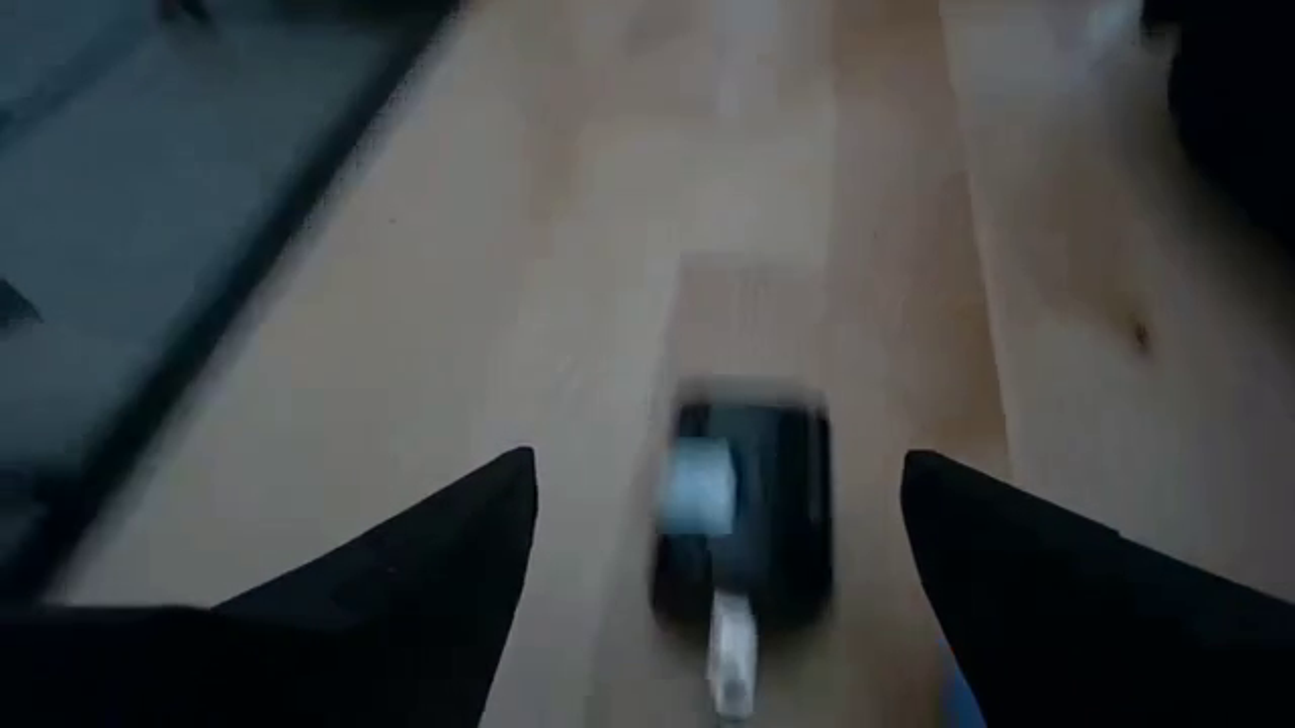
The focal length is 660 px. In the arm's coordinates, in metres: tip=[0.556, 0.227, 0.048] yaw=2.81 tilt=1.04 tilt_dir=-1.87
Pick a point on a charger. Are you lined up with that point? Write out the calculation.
Charger: pixel (747, 530)
Spot straight below the gripper: (712, 529)
Gap right in the picture ≈ 0.007 m
Gap up in the picture ≈ -0.001 m
Picture right, in the arm's axes = (cos(yaw), sin(yaw)) = (cos(2.81), sin(2.81)) = (-0.946, 0.326)
Picture up, in the arm's axes = (-sin(yaw), cos(yaw)) = (-0.326, -0.946)
Move = gap right · picture right + gap up · picture up = 0.007 · (-0.946, 0.326) + (-0.001) · (-0.326, -0.946) = (-0.006, 0.003) m
Target = tip + move = (0.556, 0.227) + (-0.006, 0.003) = (0.550, 0.230) m
Distance to move = √((-0.006)² + 0.003²) = 0.007 m
Lined up (within 0.02 m)? 0.007 < 0.02, so yes
